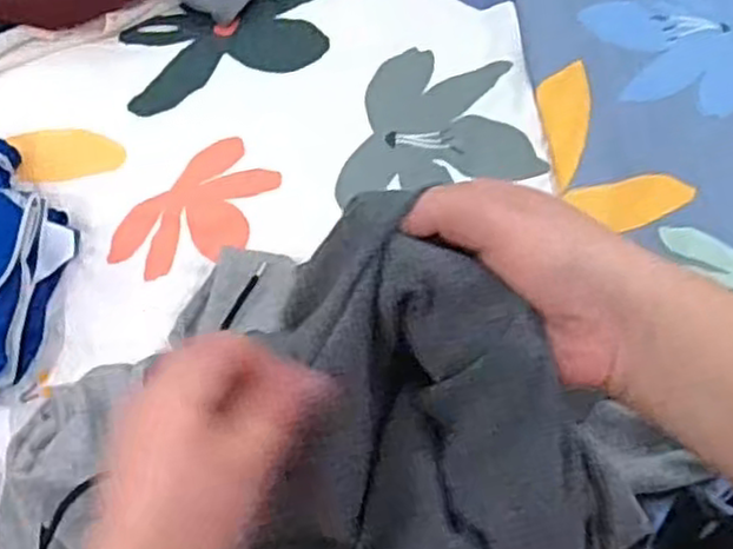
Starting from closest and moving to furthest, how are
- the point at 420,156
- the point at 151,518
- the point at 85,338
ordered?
1. the point at 151,518
2. the point at 85,338
3. the point at 420,156

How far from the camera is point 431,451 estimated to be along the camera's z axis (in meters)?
0.358

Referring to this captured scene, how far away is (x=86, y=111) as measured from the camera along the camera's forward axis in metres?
1.027

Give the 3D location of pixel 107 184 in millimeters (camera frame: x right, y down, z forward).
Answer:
(-312, -108, 980)

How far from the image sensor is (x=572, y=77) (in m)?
1.019

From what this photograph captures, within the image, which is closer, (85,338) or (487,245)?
(487,245)

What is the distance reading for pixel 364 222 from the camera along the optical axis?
327 millimetres

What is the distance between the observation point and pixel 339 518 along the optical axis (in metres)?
0.393

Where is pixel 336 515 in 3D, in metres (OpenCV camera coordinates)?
(-0.015, 0.108, 0.392)

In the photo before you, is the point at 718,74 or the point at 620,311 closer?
the point at 620,311

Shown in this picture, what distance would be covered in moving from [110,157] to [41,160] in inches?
3.31

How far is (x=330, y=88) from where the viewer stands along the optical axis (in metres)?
1.046

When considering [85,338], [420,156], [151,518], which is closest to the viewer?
[151,518]

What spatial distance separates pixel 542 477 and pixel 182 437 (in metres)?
0.135

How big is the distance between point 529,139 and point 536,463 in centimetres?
72.3

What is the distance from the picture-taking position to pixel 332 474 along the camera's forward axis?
0.373m

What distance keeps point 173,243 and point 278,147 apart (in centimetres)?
17.4

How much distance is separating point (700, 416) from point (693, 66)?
0.795 metres

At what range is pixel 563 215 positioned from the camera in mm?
321

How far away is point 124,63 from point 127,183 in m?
0.191

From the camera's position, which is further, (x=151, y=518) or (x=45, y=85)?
(x=45, y=85)

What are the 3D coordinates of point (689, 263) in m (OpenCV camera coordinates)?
(0.317, -0.014, 0.879)

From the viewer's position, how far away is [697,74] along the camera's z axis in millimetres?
975
